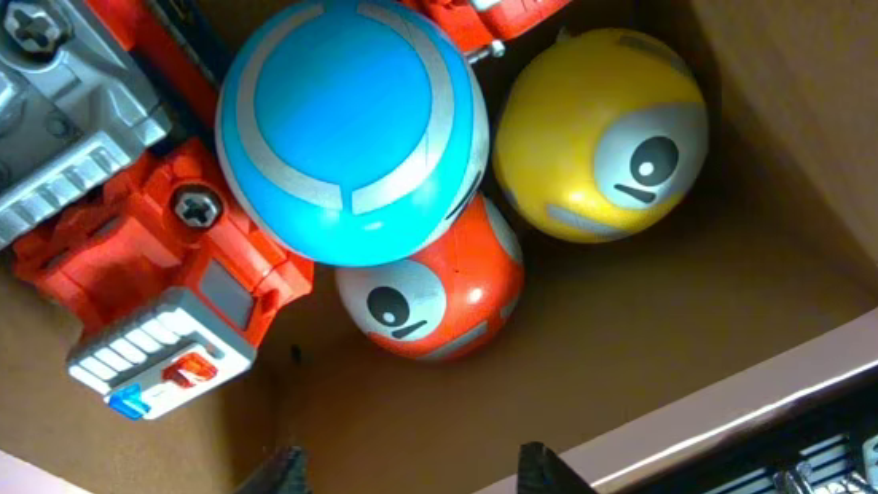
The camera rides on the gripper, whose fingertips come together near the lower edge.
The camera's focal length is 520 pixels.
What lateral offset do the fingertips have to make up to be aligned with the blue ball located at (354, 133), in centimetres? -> 1.1 centimetres to the left
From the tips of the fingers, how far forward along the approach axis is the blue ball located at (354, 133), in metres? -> 0.026 metres
